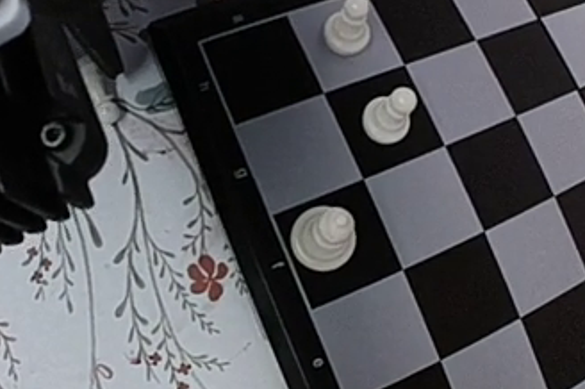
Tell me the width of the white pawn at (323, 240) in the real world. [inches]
About 0.8 in across.

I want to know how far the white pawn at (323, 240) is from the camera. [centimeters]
It's about 17.6 cm away.

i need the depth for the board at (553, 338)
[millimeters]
Somewhere near 179 mm.

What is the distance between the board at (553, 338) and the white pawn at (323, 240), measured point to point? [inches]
They're about 3.5 in apart.

